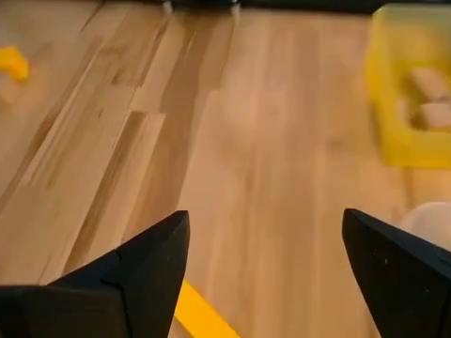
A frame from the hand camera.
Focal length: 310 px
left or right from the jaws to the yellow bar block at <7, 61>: Left
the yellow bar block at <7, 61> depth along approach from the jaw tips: 30.5 cm
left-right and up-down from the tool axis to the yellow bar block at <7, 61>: Left by 30.3 cm; up by 5.0 cm
